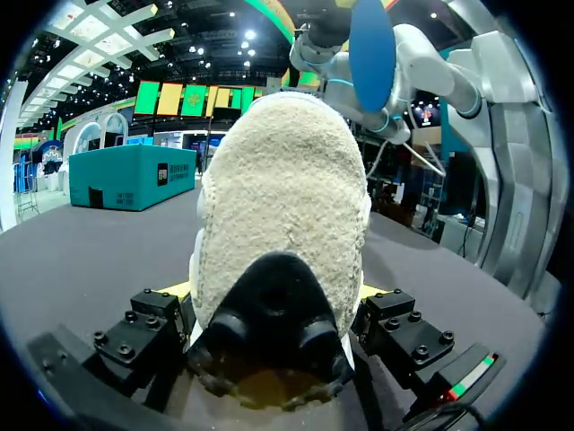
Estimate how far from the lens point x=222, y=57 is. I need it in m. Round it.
4.2 meters from the camera.
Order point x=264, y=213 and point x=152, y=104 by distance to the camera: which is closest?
Point x=264, y=213, it seems.
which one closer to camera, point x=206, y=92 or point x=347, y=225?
Should be point x=347, y=225.
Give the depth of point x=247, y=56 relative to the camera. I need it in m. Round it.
Close to 4.3 meters.
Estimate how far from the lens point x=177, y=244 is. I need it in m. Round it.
That's 0.2 meters.
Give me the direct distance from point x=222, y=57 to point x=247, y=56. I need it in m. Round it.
Roughly 0.8 meters in a straight line.
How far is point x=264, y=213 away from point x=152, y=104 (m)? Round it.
That's roughly 6.9 meters.
